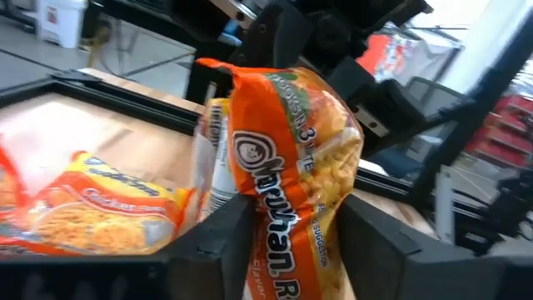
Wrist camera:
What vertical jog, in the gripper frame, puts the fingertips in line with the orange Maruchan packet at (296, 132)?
Up: 0.031 metres.

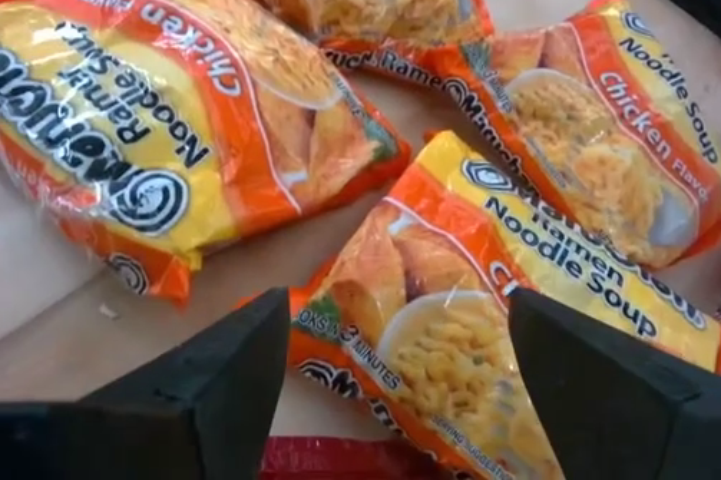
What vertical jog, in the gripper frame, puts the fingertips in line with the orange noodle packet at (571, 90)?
Up: 0.043 metres.

